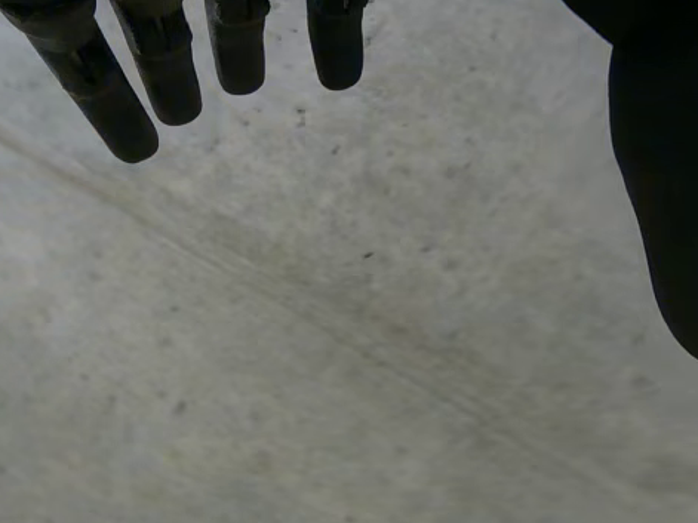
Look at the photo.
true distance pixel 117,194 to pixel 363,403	317 mm.
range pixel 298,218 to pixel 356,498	267 mm.
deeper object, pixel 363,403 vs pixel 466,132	Pixel 466,132.
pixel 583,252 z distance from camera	571 mm.
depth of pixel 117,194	580 mm.
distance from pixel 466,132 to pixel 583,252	176 mm.
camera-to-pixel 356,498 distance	463 mm.
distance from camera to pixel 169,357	510 mm.
